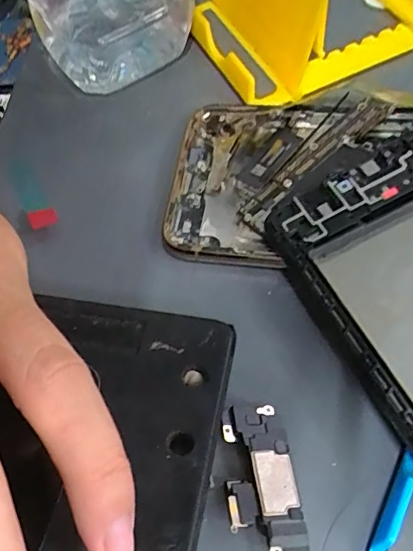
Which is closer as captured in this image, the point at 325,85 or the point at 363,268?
the point at 363,268

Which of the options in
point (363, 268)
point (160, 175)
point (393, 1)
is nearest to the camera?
point (363, 268)

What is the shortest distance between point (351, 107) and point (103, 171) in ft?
0.315

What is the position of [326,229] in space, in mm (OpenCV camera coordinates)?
(35, -11, 167)

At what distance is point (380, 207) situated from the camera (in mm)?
169

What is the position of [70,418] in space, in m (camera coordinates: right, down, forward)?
(-0.027, 0.029, 0.089)

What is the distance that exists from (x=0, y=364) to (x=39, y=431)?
0.054 feet

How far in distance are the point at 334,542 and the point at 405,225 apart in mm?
98

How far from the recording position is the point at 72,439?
3.46 inches

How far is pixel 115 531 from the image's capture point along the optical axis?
0.091m

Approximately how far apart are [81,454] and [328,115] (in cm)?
16.2

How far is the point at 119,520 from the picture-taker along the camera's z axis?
0.301ft

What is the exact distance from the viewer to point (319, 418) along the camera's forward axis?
143 mm

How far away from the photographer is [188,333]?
5.61 inches

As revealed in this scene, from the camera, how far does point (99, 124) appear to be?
22.5 centimetres

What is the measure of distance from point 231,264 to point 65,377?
0.094 meters

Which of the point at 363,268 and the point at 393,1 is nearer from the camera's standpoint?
the point at 363,268

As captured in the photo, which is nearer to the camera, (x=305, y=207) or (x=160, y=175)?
(x=305, y=207)

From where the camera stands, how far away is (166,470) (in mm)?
118

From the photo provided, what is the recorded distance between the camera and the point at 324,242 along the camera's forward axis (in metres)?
0.163

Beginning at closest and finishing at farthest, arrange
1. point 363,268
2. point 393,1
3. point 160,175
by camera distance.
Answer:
point 363,268
point 160,175
point 393,1

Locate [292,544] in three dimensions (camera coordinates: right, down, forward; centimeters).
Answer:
(2.4, 7.2, 11.8)

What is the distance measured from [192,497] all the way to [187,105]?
0.161 m
